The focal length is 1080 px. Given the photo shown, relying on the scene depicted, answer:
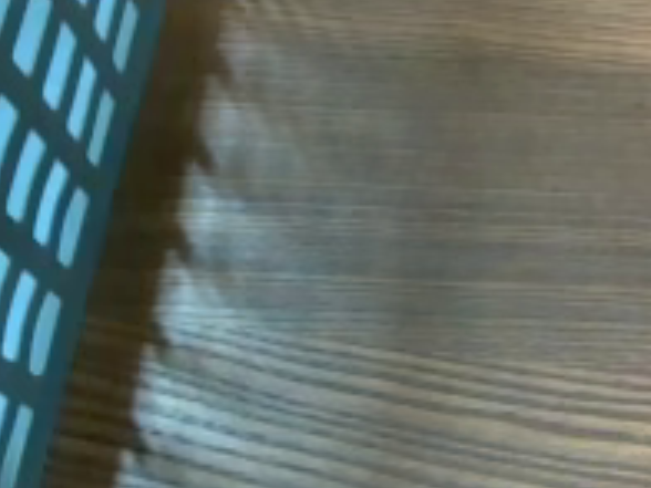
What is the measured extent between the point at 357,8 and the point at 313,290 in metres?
0.12

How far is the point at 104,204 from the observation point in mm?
400

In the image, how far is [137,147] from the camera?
43.6cm

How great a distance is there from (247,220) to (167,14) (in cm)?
10.1

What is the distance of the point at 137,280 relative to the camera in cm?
41.7

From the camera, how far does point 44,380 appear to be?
370 mm

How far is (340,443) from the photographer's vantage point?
381 mm

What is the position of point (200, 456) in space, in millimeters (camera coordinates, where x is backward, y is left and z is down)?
(-390, 42, 74)

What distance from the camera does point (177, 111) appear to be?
1.434ft

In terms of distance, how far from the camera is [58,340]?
378 millimetres

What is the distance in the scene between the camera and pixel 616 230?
15.07 inches

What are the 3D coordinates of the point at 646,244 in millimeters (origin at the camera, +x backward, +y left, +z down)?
(-379, -116, 0)

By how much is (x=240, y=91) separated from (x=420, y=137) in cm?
7.6

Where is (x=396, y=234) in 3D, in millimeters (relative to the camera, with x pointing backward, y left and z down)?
(-401, -27, -4)

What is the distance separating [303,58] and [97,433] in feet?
0.53

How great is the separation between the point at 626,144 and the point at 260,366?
0.16 m

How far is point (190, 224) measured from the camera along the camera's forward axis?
0.42m

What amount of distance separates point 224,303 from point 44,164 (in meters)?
0.09
